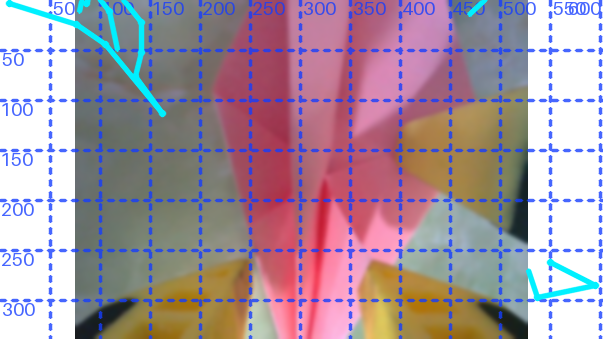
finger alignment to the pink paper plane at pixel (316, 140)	Right: 0.00m, up: 0.03m.
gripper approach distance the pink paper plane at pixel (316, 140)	0.03m.
